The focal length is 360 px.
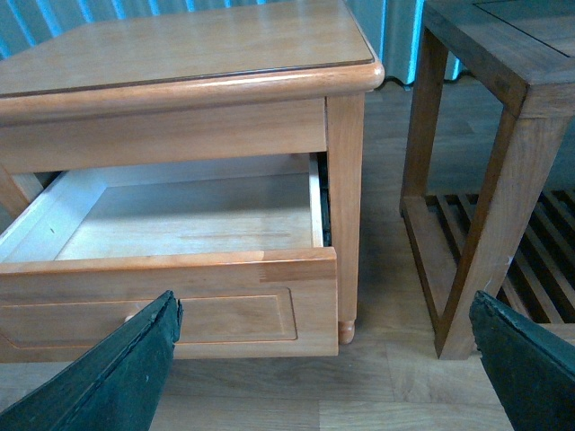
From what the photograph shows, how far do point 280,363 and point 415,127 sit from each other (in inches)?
21.16

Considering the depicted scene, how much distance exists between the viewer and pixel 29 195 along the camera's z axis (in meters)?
0.447

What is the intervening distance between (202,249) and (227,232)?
4.0 centimetres

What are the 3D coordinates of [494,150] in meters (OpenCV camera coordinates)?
(0.220, -0.074, 0.379)

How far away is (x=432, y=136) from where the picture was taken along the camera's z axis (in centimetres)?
75.2

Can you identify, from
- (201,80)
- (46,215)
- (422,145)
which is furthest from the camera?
(422,145)

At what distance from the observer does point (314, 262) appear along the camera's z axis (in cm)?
27.5

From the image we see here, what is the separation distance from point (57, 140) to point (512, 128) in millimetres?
469

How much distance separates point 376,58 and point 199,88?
169 mm

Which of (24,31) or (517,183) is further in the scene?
(24,31)

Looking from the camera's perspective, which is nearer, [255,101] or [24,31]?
[255,101]

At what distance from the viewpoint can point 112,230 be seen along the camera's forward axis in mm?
498

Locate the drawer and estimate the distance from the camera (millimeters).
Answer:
(234, 314), 320 millimeters

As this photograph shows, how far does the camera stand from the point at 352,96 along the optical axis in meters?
0.345

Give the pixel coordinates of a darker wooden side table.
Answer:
[494,136]

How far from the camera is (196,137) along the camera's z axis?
0.377 m

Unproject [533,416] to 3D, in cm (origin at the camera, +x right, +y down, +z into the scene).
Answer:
(5.4, 4.3, 7.8)

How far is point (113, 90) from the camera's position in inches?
13.40

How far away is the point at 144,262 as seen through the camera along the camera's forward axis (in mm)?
289
